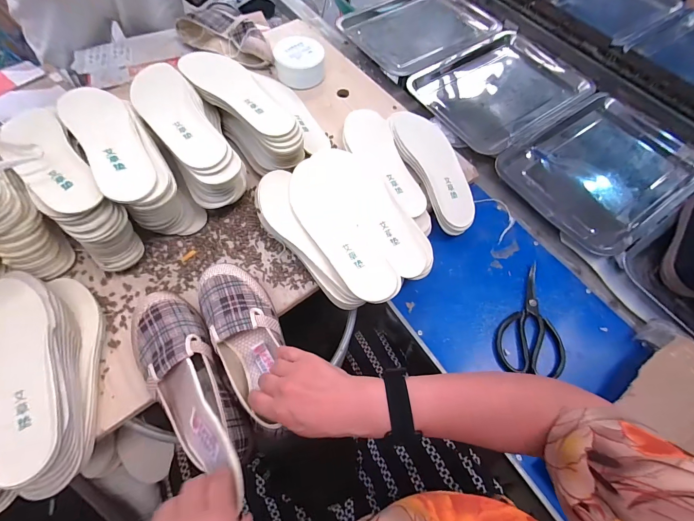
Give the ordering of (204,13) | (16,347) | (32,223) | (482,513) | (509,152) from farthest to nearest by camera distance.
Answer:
(204,13) > (509,152) > (32,223) > (16,347) > (482,513)

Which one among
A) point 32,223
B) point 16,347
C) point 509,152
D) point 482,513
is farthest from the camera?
point 509,152

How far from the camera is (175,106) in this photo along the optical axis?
1.681ft

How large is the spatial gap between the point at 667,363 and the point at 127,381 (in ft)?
2.465

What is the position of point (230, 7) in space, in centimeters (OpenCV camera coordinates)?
(-59.4, -129.6, 167.1)

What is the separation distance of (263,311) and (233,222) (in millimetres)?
186

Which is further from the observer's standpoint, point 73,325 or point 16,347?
point 73,325

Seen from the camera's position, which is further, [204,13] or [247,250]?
[204,13]

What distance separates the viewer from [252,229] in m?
0.535

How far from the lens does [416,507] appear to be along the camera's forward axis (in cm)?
24.8

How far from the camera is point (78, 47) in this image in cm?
76.2

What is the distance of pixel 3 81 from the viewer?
719 mm

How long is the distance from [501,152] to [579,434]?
53.2cm

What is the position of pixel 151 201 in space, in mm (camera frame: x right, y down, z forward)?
(-250, -75, 416)

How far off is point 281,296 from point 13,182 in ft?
1.196

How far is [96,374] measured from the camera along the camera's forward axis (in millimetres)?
418

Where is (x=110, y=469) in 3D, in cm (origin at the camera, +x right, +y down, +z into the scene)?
(-42.2, 37.4, 57.8)

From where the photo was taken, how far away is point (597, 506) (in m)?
0.212

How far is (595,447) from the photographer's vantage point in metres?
0.232

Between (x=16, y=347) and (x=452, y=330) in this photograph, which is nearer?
(x=16, y=347)

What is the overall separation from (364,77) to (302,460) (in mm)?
919

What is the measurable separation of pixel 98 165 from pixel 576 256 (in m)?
0.748

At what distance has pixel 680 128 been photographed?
678 mm
